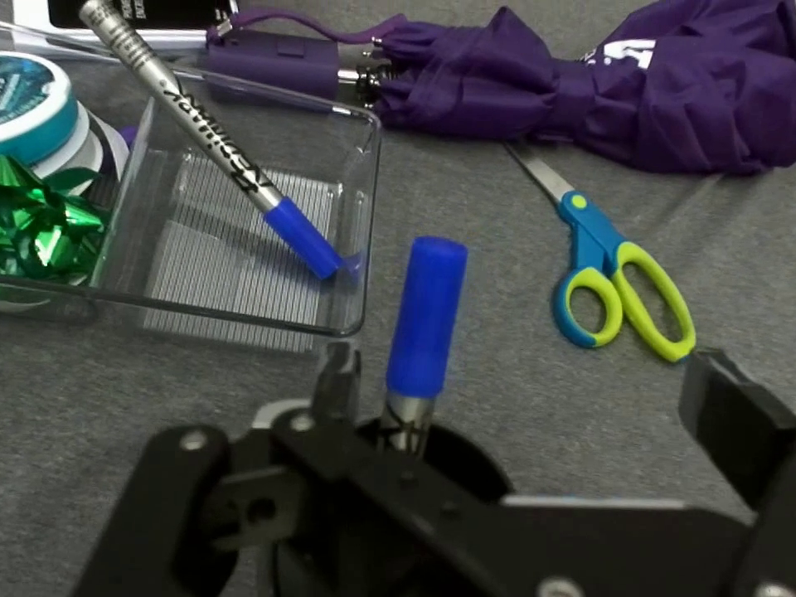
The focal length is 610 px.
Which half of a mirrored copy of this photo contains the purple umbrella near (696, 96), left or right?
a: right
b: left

b

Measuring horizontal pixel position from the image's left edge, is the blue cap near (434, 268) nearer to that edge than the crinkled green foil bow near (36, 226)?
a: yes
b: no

b

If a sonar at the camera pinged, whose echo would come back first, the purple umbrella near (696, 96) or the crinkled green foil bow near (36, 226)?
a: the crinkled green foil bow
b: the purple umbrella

a

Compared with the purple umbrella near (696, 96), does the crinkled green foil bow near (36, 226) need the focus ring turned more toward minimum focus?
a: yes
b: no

a

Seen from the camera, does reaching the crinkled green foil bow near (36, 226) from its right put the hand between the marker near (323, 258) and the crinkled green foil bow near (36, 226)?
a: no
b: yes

b

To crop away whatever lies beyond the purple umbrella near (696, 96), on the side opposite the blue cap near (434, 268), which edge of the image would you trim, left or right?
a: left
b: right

b

